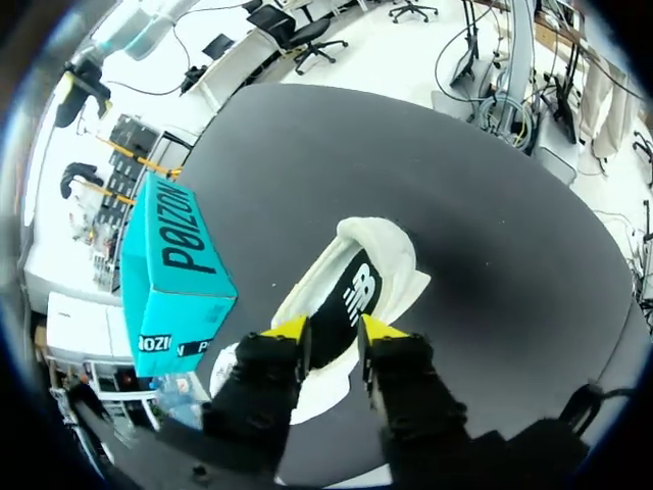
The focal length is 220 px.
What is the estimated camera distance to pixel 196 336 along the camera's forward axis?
0.31 metres

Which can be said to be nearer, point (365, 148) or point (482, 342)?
point (482, 342)

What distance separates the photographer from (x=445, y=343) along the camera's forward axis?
0.617 feet

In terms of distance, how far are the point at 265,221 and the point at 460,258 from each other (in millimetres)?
289

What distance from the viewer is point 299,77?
5.827ft

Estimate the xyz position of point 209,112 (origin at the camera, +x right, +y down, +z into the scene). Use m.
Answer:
(-1.595, -1.677, 2.130)

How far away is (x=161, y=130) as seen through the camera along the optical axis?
161.0 cm

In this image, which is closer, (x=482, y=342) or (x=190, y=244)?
(x=482, y=342)

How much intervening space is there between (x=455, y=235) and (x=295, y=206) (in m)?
0.23

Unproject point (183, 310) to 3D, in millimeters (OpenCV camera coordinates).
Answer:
(-222, 106, 254)

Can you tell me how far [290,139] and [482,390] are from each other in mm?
489

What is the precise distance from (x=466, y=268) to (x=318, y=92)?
0.43m

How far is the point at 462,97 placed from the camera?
2.099ft

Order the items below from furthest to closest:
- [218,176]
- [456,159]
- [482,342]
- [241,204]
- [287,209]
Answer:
[218,176] > [241,204] > [287,209] > [456,159] > [482,342]

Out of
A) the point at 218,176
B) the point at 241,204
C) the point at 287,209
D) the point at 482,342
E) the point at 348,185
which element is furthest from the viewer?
the point at 218,176

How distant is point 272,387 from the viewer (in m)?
0.06

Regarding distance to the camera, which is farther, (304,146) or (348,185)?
(304,146)

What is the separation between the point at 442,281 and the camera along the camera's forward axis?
206 millimetres

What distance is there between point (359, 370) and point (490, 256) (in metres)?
0.20

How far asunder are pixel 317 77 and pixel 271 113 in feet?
5.72

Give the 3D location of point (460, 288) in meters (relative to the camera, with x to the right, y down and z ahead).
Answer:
(0.138, 0.051, 0.195)

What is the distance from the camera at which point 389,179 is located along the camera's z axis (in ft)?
0.86

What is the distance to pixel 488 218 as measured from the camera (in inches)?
7.68
